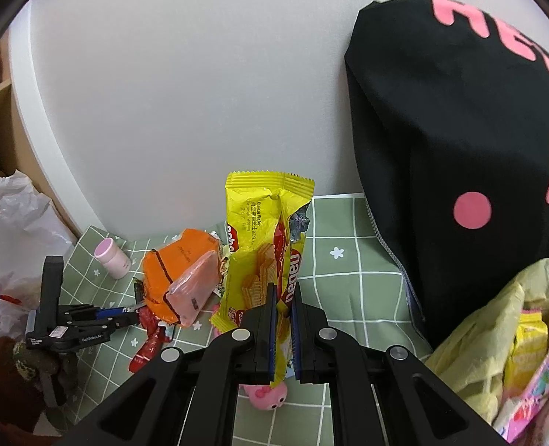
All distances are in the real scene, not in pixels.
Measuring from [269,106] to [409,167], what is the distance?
159mm

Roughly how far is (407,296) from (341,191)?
0.508 feet

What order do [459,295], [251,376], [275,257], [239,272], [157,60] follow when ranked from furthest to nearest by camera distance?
[157,60] → [459,295] → [239,272] → [275,257] → [251,376]

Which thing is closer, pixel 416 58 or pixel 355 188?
pixel 416 58

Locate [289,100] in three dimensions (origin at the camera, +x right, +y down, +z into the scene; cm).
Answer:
(1.6, -13.2, 22.0)

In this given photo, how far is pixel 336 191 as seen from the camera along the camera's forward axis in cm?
28.8

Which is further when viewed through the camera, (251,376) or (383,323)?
(383,323)

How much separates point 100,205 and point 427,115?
54.1cm

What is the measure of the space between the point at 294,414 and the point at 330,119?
1.010ft

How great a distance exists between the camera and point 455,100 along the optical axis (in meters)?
0.11

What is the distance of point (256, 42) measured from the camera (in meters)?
0.18

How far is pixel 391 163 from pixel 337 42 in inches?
5.21

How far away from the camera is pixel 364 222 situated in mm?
235

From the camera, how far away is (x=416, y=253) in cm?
18.1

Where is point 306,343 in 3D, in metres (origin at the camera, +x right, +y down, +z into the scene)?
(0.011, 0.043, 0.073)

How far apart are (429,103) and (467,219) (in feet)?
0.32

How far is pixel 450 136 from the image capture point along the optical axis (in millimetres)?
119

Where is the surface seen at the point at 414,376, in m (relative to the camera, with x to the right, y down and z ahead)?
(0.043, 0.046, 0.048)

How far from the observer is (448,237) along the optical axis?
0.15 meters

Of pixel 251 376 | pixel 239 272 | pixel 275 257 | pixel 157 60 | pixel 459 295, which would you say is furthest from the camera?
pixel 157 60

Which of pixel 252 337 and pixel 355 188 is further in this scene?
pixel 355 188

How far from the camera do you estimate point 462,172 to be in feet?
0.41

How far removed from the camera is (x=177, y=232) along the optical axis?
0.39 metres
